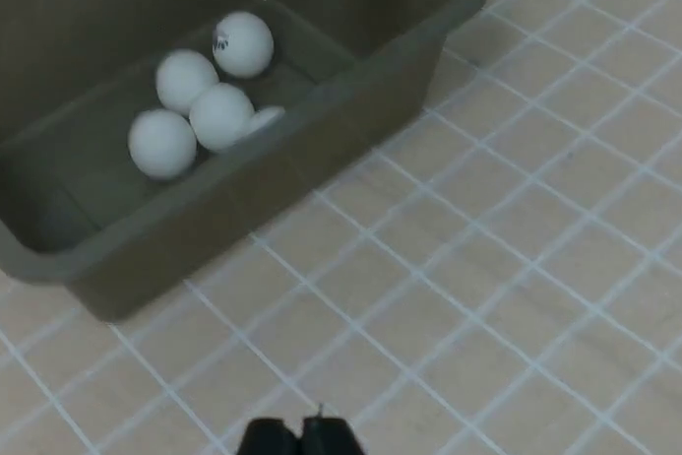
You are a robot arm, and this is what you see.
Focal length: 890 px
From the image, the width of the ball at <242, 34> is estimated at 1.5 in.
